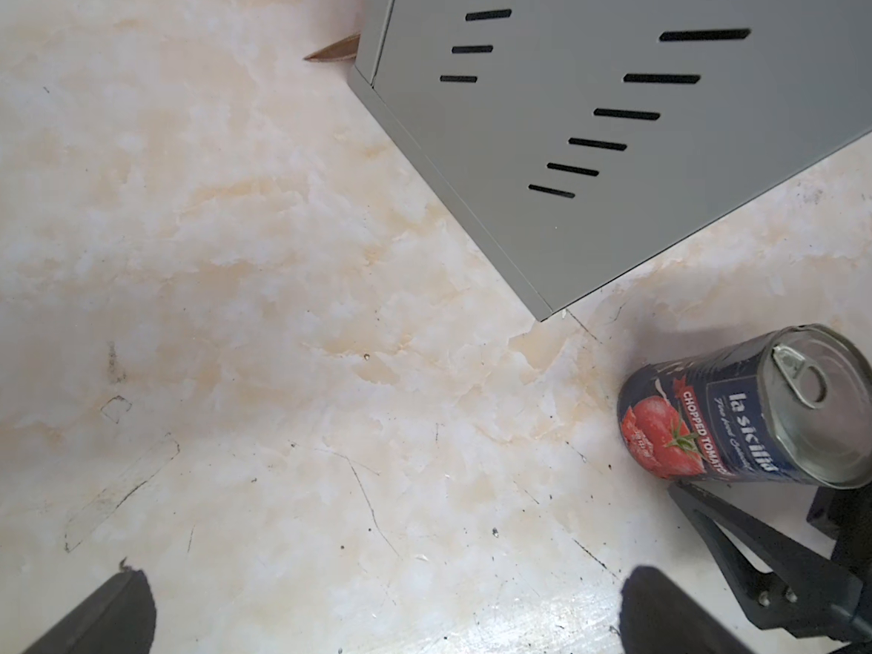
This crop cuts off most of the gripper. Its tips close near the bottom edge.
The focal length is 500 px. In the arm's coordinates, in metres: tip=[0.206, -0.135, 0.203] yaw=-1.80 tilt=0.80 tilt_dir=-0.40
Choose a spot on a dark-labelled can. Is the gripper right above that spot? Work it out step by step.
Dark-labelled can: pixel (771, 408)
Going straight down, the gripper lands at: (315, 529)
Error right in the image ≈ 0.206 m
Error up in the image ≈ 0.053 m
Image right, in the arm's axes = (cos(yaw), sin(yaw)) = (cos(-1.80), sin(-1.80)) = (-0.227, -0.974)
Image up, in the arm's axes = (-sin(yaw), cos(yaw)) = (0.974, -0.227)
Move = error right * image right + error up * image up = 0.206 * (-0.227, -0.974) + 0.053 * (0.974, -0.227) = (0.005, -0.213) m
New position = tip + move = (0.206, -0.135) + (0.005, -0.213) = (0.211, -0.348) m
Length of the move = sqrt(0.005^2 + (-0.213)^2) = 0.213 m
Lined up (within 0.02 m)? 0.213 >= 0.02, so no
